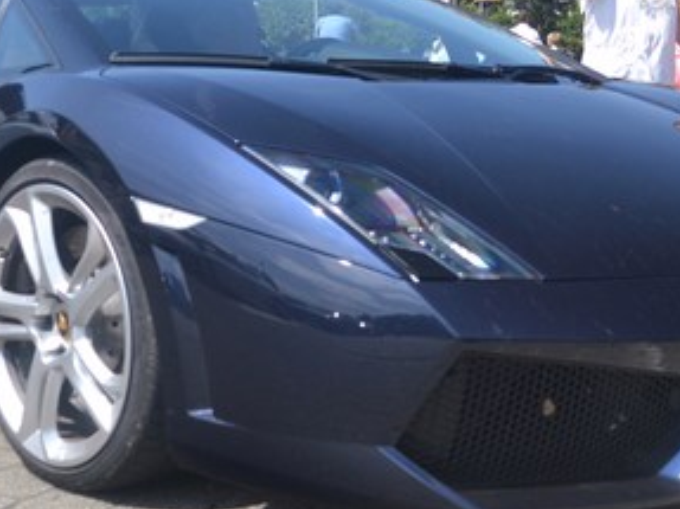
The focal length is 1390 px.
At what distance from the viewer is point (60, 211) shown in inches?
122

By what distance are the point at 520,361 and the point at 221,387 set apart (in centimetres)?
58

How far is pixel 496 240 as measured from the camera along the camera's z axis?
2.59 metres

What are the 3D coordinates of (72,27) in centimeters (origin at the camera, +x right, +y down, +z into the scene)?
(-65, -55, 335)

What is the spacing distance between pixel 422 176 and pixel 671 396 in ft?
2.06

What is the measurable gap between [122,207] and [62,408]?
609 millimetres

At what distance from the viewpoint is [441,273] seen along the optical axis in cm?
250

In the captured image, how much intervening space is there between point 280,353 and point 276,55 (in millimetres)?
1043

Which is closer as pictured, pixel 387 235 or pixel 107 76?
pixel 387 235

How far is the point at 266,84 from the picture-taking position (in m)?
3.03

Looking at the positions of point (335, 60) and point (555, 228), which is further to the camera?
point (335, 60)

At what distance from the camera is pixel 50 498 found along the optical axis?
3.07m

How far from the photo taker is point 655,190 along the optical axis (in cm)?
293

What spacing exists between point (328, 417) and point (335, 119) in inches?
26.1

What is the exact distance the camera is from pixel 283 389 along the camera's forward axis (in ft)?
8.47

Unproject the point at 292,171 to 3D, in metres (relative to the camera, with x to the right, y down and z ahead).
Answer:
(-0.09, -0.16, 2.67)

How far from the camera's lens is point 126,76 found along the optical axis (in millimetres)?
3064

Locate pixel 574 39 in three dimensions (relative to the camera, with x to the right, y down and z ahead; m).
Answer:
(5.61, -5.16, 33.23)

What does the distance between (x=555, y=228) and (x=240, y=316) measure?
63 centimetres

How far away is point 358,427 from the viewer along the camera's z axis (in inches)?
99.1
